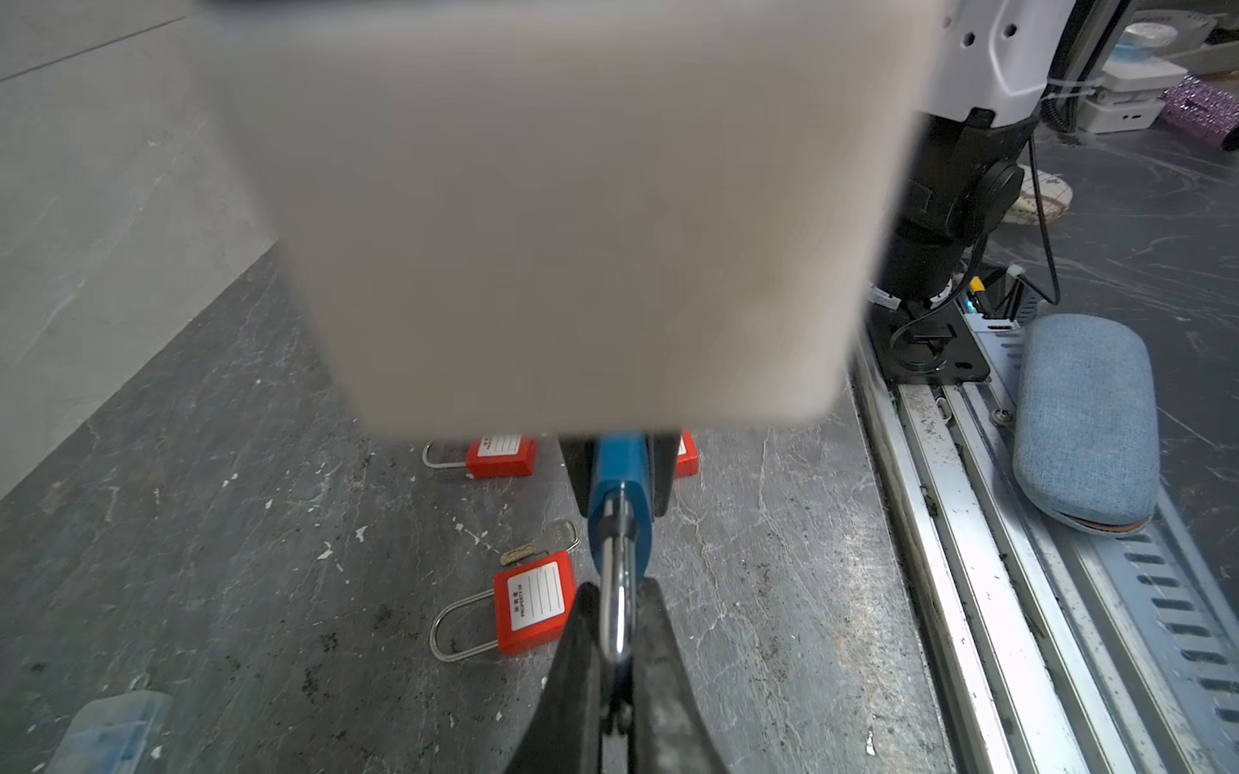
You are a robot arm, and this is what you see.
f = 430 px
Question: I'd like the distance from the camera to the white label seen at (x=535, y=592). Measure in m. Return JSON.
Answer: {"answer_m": 0.250}

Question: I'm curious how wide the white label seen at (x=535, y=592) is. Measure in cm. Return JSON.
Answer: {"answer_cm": 3.1}

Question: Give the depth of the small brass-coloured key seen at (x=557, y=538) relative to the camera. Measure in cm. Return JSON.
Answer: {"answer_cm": 28.8}

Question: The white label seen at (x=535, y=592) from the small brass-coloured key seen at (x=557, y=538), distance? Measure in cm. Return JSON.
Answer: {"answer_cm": 4.1}

